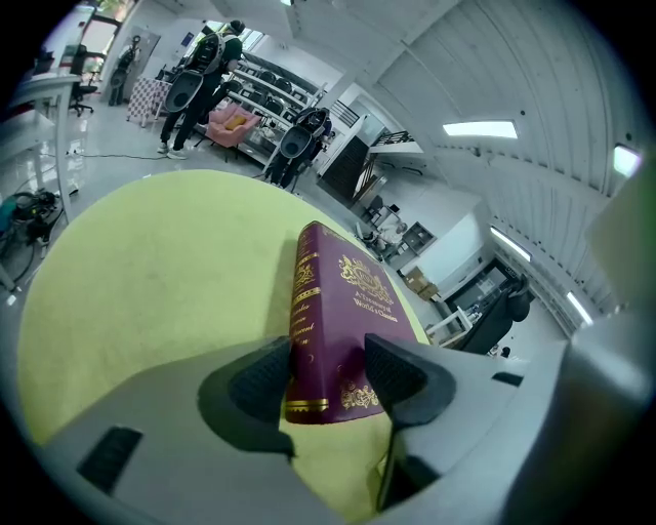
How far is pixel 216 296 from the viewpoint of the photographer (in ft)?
0.34

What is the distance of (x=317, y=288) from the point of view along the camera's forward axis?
11.2 cm

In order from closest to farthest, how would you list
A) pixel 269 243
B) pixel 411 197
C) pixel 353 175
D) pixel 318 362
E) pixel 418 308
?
pixel 318 362, pixel 269 243, pixel 418 308, pixel 411 197, pixel 353 175

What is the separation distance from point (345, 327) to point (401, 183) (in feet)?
20.37

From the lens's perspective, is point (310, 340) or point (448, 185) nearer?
point (310, 340)

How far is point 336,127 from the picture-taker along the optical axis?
5.40m

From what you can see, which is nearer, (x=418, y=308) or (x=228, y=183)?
(x=228, y=183)

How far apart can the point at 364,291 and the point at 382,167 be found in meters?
7.58

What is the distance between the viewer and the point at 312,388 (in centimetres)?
7.2

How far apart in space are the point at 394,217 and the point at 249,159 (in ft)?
12.70

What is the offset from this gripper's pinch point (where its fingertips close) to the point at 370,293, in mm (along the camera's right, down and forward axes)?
(32, -24, 28)

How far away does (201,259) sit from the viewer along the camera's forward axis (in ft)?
0.36

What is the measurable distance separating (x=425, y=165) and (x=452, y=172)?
1.15 metres

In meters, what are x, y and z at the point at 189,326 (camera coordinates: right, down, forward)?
(-0.090, 0.043, 0.076)

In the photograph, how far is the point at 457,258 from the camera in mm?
3377

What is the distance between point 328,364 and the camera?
3.20 inches

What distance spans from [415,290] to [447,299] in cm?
212.7

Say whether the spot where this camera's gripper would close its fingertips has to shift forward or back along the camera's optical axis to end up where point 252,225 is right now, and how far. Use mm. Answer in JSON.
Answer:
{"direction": "forward", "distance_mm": 77}

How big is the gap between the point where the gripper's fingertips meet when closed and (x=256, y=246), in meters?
0.13

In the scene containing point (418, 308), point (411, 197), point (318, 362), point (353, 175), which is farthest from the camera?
point (353, 175)

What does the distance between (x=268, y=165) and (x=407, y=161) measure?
179.33 inches

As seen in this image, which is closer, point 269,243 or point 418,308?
point 269,243

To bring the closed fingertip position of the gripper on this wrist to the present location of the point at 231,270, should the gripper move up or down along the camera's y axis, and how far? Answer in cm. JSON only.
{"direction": "up", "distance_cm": 4.6}

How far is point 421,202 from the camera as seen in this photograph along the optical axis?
386.4 cm

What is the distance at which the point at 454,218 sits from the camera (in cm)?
287.4

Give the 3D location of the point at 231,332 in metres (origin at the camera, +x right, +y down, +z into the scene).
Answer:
(-0.069, 0.051, 0.094)

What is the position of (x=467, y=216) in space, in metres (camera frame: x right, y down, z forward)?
(3.144, -1.000, 2.664)
